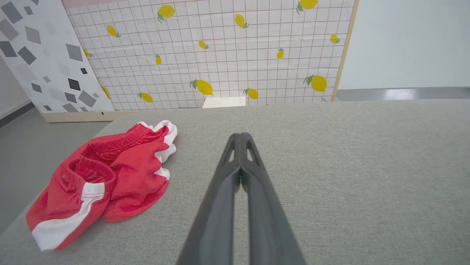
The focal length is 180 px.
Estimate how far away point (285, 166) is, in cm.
27.2
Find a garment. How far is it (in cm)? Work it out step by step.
Pixel: (111, 173)
Opposite edges: (87, 142), (121, 219)
Apparent size = sqrt((121 - 87)^2 + (219 - 142)^2) = 84 px
Physical size: about 11.4 cm
Distance from the camera = focal length * physical size / apparent size = 180 * 11.4 / 84 = 24.4 cm
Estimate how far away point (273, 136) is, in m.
0.333
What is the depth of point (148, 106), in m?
1.023
